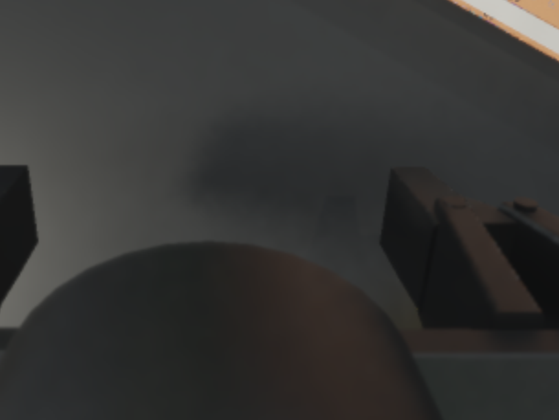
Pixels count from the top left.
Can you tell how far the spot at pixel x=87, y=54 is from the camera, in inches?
roughly 7.0 inches
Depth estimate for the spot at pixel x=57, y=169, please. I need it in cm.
roughly 17.9 centimetres
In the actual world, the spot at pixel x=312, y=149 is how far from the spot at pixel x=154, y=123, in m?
roughly 0.054 metres
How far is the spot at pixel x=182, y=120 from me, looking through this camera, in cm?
roughly 18.0 centimetres
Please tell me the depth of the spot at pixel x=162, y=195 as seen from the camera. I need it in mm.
roughly 181 millimetres
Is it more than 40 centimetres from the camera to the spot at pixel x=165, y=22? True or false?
false
